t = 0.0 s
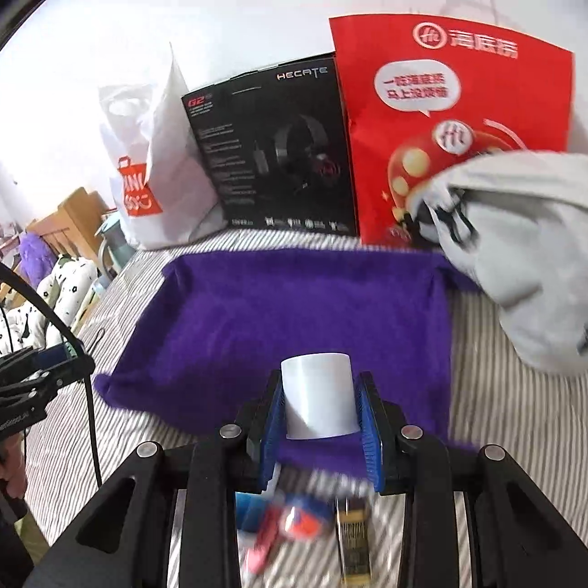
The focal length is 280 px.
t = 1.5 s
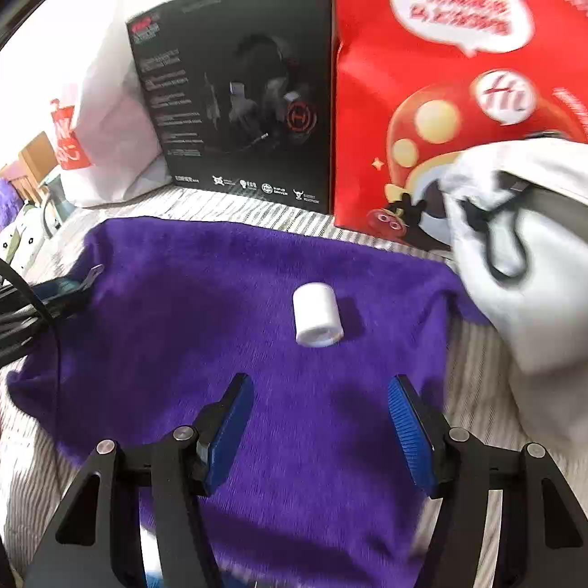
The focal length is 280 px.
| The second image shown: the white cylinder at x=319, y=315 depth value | 6.5 in. |
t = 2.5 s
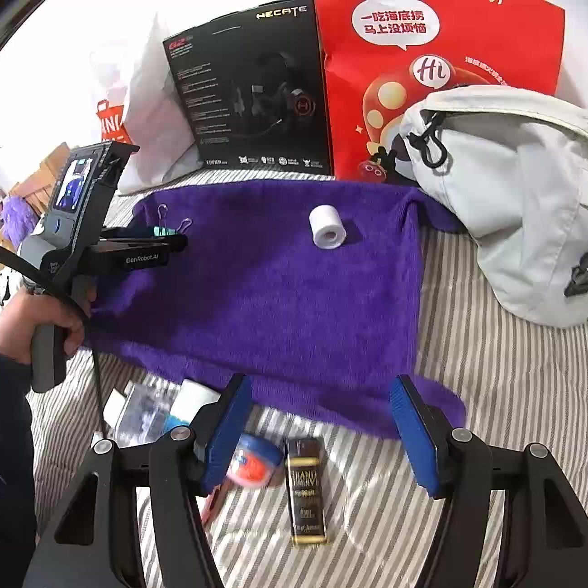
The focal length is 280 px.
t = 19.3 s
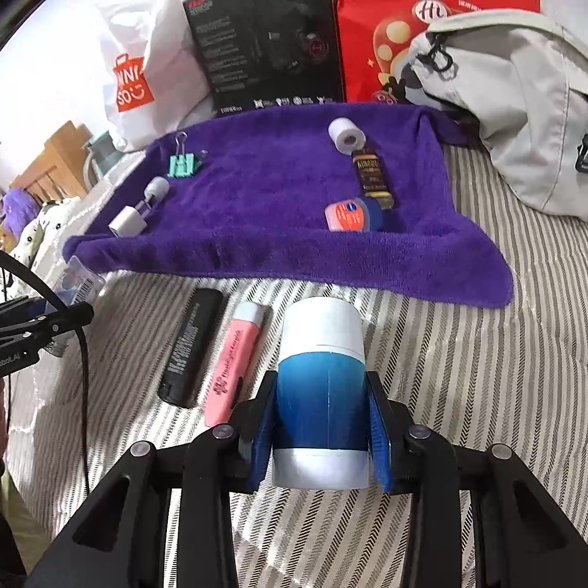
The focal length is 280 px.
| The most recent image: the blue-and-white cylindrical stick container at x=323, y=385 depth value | 3.8 in. |
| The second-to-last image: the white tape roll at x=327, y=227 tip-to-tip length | 1.7 in. |
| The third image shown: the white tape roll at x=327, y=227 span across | 1.1 in. |
